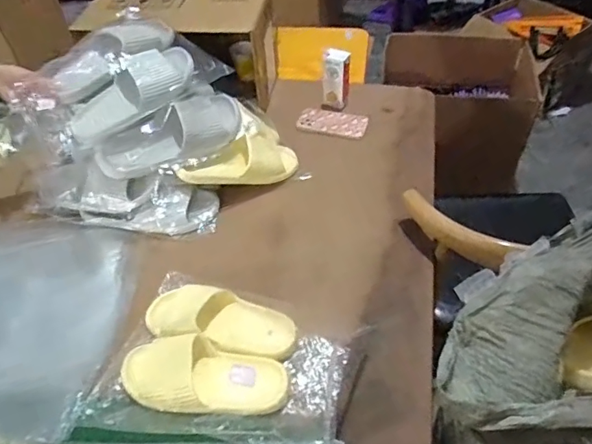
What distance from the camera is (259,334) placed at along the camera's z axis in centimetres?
76.0

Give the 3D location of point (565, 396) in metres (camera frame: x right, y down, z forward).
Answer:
(0.265, 0.171, 0.476)

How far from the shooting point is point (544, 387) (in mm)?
500

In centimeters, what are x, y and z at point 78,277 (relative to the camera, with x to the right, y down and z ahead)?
(-38.4, 9.7, 86.6)

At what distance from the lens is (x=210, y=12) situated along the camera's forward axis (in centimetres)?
99.1

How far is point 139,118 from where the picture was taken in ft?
2.787

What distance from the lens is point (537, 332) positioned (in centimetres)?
53.0

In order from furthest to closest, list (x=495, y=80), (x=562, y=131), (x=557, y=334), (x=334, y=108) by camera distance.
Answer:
1. (x=562, y=131)
2. (x=495, y=80)
3. (x=334, y=108)
4. (x=557, y=334)

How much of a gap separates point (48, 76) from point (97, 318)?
1.377 ft

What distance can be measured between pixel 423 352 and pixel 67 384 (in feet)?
1.765

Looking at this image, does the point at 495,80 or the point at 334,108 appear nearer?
the point at 334,108

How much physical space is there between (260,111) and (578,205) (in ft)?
4.395

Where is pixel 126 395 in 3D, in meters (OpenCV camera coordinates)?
(-0.242, 0.247, 0.701)

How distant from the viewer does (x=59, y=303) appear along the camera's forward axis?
0.834 m

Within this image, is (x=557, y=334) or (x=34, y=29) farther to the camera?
(x=34, y=29)

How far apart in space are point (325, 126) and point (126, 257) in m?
0.494

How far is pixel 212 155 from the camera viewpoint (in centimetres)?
92.3

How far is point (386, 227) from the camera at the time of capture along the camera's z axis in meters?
0.909

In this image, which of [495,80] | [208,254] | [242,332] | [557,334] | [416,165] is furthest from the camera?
[495,80]

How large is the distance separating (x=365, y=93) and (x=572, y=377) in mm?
757

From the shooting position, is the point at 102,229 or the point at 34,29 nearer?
the point at 102,229

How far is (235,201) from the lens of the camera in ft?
3.144

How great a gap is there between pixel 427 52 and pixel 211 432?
4.674 ft
